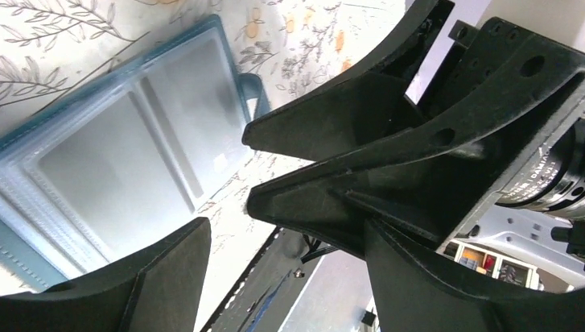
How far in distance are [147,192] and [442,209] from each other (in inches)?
5.72

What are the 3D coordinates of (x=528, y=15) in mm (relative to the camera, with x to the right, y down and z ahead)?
(96, -61, 141)

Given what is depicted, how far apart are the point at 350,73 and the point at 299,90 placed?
0.131 m

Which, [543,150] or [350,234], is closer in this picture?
[543,150]

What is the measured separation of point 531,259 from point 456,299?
1.170 feet

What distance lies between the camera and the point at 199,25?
0.661ft

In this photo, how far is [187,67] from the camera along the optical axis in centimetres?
19.8

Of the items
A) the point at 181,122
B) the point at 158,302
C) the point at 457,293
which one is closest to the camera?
the point at 457,293

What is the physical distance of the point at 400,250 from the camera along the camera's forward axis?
102 millimetres

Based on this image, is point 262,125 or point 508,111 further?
point 262,125

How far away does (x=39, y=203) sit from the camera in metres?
0.137

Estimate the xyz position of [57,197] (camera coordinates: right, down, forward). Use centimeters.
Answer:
(-9.7, 1.3, 14.2)

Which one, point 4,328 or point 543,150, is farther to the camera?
point 543,150

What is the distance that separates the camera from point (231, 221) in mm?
272

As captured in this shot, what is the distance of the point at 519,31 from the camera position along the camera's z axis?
129mm

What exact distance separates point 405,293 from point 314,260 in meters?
0.341

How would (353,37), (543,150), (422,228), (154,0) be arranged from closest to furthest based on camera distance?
(543,150) → (422,228) → (154,0) → (353,37)

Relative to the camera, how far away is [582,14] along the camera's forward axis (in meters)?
0.125

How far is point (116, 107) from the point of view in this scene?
15.9 centimetres

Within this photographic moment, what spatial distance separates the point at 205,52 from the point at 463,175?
0.157 meters

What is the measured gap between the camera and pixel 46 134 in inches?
5.48

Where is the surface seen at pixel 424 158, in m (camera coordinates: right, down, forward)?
(0.046, -0.003, 0.120)

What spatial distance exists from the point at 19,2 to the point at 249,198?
0.113 m
